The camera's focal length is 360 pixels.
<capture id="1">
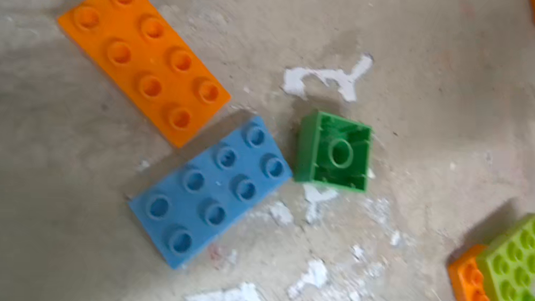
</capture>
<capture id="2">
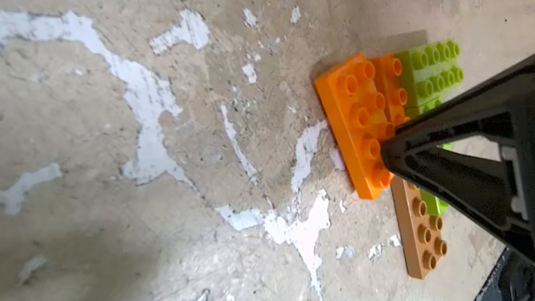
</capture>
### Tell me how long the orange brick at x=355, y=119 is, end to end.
6.4 cm.

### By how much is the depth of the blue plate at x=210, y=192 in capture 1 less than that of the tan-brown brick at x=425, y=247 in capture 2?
6.8 cm.

